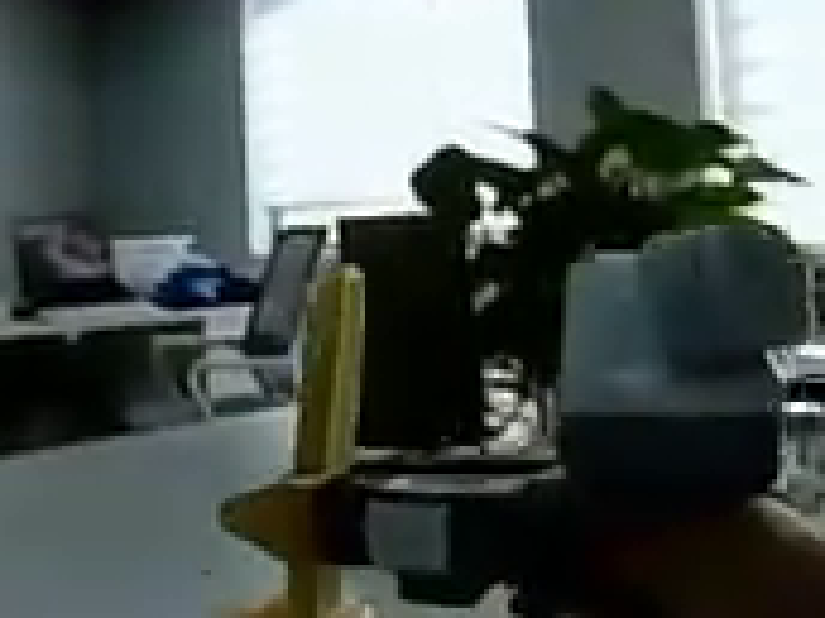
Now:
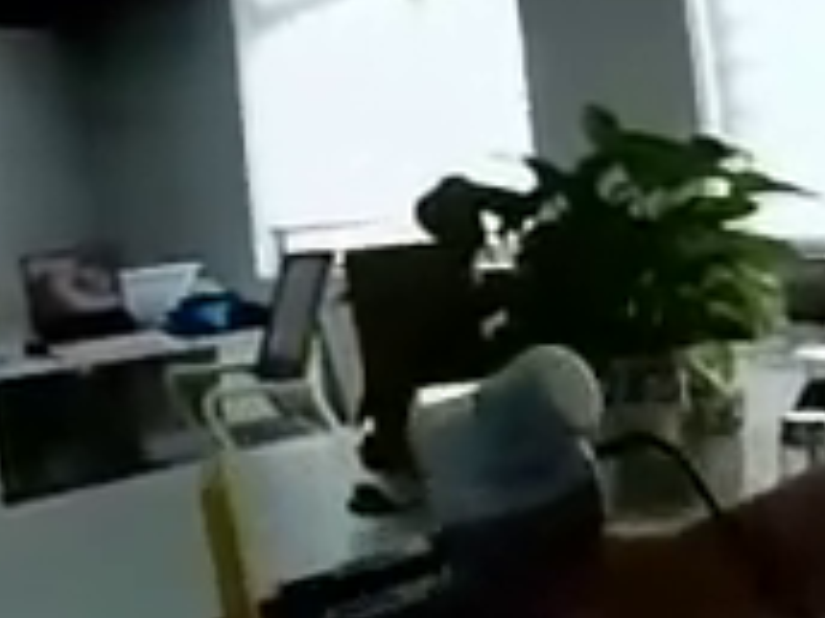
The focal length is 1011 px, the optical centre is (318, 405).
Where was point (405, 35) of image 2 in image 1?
[411, 18]
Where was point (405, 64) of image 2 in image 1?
[409, 46]
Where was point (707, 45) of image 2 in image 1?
[714, 44]
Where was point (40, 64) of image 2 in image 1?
[44, 29]
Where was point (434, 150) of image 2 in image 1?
[433, 135]
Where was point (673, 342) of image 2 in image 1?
hidden
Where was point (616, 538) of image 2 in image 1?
moved
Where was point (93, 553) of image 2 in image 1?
[64, 509]
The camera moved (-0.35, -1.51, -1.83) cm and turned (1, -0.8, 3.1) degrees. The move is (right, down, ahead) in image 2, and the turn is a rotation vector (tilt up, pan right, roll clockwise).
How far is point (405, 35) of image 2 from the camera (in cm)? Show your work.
Match in image 1: (411, 18)
Lens distortion: too large to triangulate
Depth by eye ≈ 341.1 cm
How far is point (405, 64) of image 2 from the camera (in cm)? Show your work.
Match in image 1: (409, 46)
Lens distortion: too large to triangulate
Depth by eye ≈ 343.7 cm
